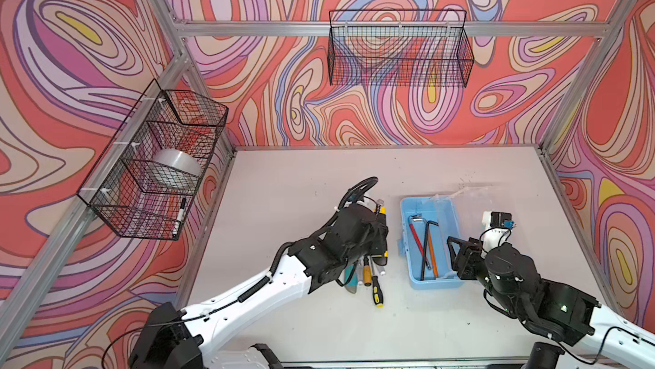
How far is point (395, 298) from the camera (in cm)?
87.9
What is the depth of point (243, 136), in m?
1.241
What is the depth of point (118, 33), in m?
0.737
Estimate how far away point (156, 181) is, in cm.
74.3
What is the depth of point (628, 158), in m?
0.877
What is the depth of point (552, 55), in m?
1.018
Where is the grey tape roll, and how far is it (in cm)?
(177, 170), 70.9 cm
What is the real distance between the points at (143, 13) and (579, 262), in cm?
134.6
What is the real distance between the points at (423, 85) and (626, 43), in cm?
55.8
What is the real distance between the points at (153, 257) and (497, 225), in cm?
83.7
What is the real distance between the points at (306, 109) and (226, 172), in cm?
38.4
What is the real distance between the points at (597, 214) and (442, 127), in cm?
56.3
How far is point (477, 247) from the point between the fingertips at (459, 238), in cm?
9.2
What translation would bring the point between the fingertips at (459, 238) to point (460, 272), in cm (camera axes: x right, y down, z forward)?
-2.1, 4.7, -9.6
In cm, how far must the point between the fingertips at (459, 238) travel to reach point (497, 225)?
13.3
